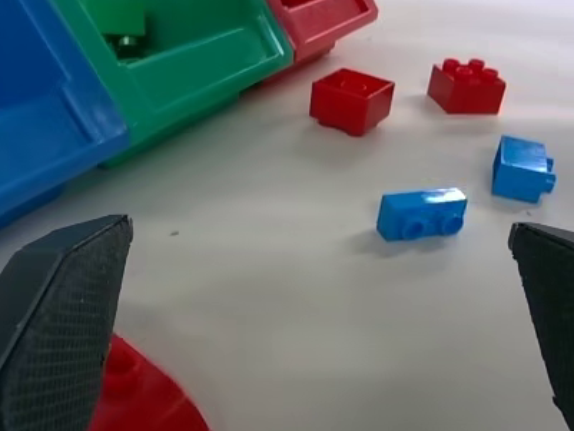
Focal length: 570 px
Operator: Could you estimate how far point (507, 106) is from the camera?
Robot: approximately 33.2cm
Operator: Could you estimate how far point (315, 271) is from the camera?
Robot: approximately 19.0cm
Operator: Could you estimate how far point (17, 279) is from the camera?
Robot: approximately 7.1cm
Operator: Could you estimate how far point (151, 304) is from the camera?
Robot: approximately 17.0cm
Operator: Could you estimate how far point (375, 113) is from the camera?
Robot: approximately 28.3cm
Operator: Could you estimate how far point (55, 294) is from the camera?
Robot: approximately 6.9cm
